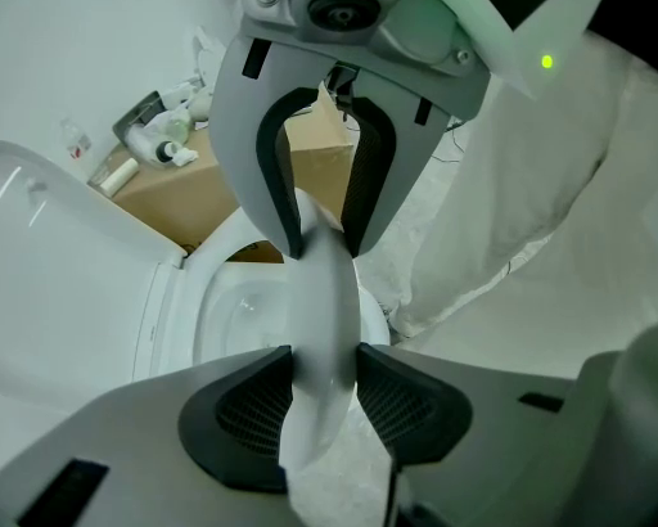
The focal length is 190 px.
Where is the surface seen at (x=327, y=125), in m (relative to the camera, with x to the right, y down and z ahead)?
(-0.001, -0.275, 0.334)

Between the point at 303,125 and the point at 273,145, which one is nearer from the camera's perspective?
the point at 273,145

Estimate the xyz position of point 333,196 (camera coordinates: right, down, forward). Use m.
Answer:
(0.010, -0.140, 0.387)

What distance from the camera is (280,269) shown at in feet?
1.400

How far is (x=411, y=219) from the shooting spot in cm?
100.2

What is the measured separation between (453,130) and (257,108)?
220.5 cm

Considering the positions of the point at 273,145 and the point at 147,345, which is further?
the point at 147,345

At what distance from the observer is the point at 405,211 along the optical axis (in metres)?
1.015

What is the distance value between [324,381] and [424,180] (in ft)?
4.412

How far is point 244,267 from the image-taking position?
0.428 meters

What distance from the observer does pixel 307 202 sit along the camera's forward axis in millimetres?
132

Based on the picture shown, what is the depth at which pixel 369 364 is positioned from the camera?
0.088 meters

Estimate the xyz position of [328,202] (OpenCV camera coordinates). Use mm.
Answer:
(-1, -131, 402)

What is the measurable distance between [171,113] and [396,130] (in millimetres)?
732

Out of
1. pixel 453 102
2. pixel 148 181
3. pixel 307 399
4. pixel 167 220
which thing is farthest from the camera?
pixel 167 220

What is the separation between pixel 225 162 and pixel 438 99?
100mm

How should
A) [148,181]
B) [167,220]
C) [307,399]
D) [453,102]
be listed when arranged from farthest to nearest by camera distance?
[167,220], [148,181], [307,399], [453,102]

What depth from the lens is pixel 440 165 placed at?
47.41 inches

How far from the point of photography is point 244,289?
1.389 feet

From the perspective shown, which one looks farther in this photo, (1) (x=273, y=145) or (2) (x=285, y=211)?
(2) (x=285, y=211)

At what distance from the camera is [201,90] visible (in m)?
0.370

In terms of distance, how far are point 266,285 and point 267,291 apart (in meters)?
0.018

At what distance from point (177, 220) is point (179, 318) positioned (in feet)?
0.737
